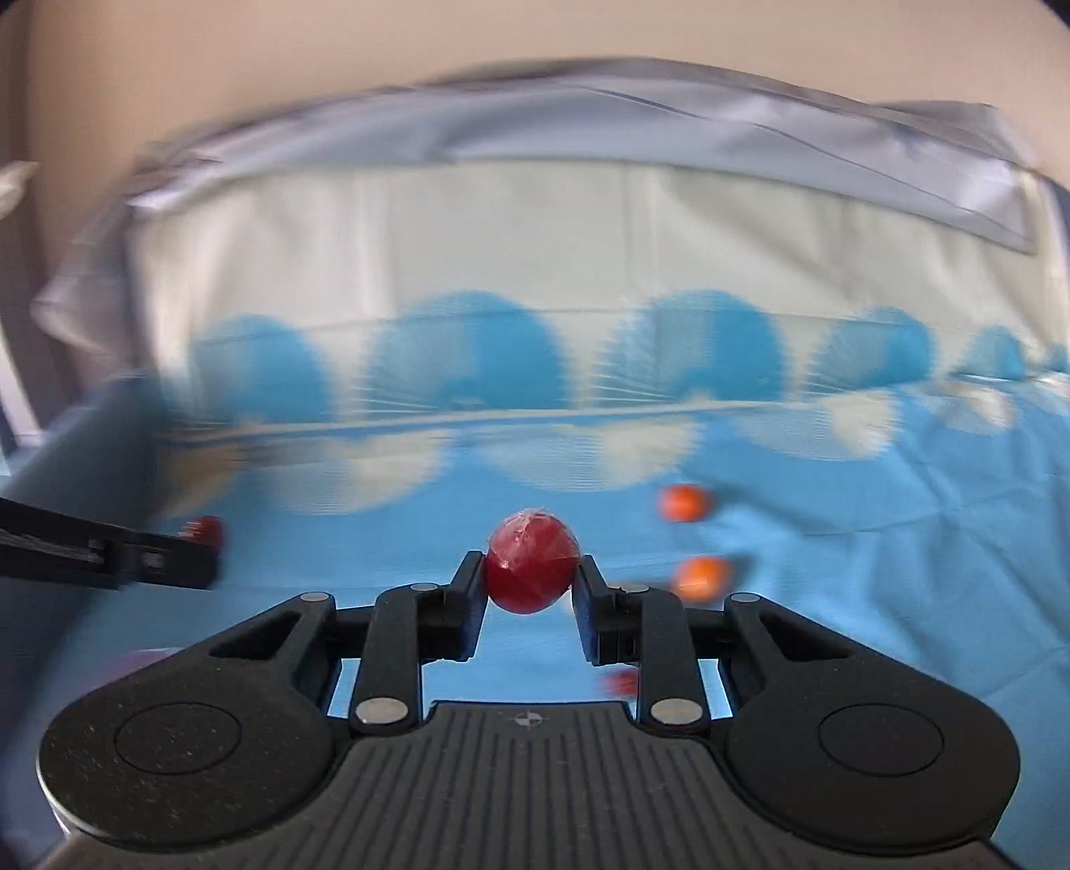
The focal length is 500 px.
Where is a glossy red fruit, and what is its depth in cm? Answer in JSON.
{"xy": [533, 554], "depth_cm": 13.0}
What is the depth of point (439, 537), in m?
0.467
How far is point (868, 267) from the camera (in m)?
0.544
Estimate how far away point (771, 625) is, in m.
0.082
